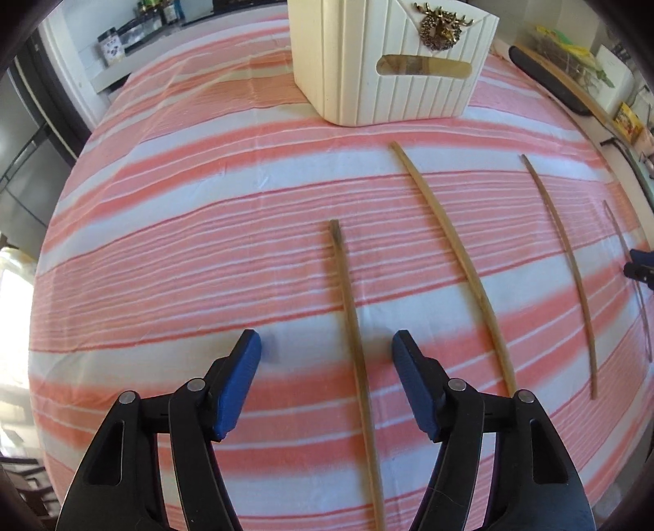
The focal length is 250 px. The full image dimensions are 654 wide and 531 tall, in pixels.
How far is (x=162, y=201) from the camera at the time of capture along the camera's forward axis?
0.498 feet

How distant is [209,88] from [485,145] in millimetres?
299

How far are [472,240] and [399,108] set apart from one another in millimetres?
122

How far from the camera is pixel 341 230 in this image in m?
0.141

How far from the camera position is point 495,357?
0.112 meters

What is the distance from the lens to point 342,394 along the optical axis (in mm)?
109

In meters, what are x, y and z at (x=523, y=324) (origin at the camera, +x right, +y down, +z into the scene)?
(0.122, 0.034, 0.118)

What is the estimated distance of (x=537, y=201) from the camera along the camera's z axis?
154 mm

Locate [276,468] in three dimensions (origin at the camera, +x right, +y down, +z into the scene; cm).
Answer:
(-2.4, 9.6, 9.3)

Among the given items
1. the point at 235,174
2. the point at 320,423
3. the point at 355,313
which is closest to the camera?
the point at 320,423

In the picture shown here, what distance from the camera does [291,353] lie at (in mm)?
116

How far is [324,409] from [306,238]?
9.0cm

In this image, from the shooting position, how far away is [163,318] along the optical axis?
0.121 m

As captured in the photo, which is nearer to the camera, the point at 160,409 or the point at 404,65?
the point at 160,409

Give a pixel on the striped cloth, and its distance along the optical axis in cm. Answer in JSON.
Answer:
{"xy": [164, 252], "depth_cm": 13.7}

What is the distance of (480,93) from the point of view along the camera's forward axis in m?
0.219

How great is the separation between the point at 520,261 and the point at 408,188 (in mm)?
93

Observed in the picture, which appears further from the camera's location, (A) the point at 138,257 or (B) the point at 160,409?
(A) the point at 138,257
